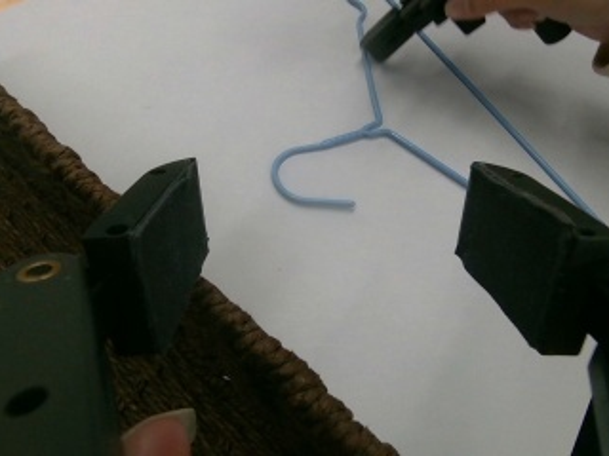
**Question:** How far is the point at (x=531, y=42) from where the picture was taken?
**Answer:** Roughly 0.394 meters

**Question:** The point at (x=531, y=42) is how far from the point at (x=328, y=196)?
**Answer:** Roughly 0.284 meters

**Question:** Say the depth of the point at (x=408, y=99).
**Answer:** Roughly 0.335 meters

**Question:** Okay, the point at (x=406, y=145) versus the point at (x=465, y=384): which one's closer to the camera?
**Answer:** The point at (x=465, y=384)

